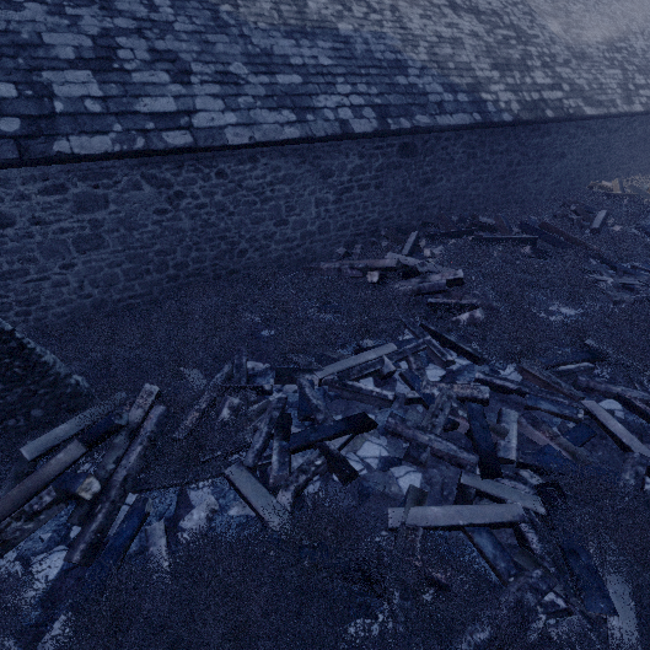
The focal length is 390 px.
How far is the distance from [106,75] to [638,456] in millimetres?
9006

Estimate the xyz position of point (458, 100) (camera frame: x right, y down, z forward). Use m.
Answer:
(3.35, -5.61, 9.63)

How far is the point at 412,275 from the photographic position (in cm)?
780

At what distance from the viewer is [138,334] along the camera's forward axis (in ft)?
20.7

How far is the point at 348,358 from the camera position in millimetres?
5954

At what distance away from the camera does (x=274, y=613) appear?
320 centimetres

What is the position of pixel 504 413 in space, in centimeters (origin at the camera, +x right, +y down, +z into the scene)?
(232, 114, 499)

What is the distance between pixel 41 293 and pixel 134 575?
16.3 feet

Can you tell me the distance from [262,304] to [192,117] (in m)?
3.29

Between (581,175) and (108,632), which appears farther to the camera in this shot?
(581,175)

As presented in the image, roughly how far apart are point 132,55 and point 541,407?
8257 millimetres

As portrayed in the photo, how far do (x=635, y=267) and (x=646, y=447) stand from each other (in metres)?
6.13

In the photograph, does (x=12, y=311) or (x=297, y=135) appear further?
(x=297, y=135)

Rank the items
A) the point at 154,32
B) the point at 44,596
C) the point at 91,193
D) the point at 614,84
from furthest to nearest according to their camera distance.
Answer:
the point at 614,84
the point at 154,32
the point at 91,193
the point at 44,596

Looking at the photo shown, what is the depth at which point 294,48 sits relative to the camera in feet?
26.2

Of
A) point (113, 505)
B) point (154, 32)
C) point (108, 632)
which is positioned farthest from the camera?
point (154, 32)

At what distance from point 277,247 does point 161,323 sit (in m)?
2.93

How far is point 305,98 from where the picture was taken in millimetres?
7684

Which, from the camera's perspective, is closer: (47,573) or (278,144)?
(47,573)

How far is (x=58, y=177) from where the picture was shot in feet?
19.2

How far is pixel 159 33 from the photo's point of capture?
6.86m

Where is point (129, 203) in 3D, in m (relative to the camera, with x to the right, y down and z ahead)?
(-3.16, -1.98, 6.51)

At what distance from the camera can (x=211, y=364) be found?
6.00 meters
